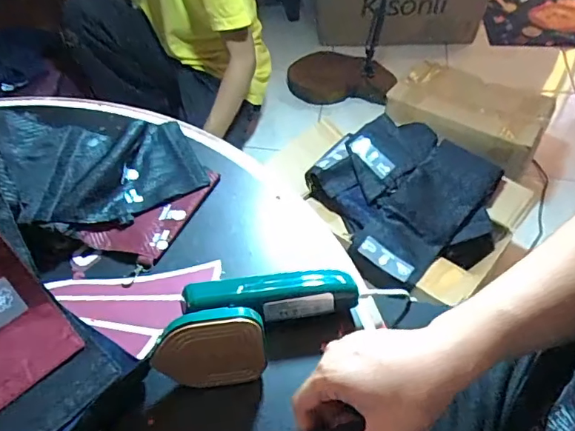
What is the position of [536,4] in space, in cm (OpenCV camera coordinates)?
(95.8, -81.2, 188.8)

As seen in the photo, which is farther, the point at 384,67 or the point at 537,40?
the point at 537,40

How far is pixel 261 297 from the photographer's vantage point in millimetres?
458

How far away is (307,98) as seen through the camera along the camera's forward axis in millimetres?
1512

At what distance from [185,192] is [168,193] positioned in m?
0.021

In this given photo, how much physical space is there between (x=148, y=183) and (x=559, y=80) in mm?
2190

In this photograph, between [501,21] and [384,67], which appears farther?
[501,21]

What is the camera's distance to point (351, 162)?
1019 millimetres

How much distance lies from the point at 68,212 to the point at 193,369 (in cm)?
23.6

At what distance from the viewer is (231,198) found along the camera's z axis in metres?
0.581

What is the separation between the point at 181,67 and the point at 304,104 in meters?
0.395

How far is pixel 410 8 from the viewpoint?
5.252 feet

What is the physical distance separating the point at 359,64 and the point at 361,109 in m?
0.149

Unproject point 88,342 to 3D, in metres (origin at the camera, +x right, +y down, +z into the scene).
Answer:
(-0.190, 0.121, 0.468)

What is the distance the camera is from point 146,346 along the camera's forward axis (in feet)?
1.525

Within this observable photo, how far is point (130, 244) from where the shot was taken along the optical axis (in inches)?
21.32

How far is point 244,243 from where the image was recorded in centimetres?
54.8

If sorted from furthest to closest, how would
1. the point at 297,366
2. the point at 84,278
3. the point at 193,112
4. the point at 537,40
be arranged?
1. the point at 537,40
2. the point at 193,112
3. the point at 84,278
4. the point at 297,366

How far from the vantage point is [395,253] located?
925 mm

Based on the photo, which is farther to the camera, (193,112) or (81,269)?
(193,112)

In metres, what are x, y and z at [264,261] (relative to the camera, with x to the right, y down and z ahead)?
(-0.025, 0.051, 0.538)

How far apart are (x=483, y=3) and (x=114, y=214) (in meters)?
1.623

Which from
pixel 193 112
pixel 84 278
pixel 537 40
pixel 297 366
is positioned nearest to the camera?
pixel 297 366
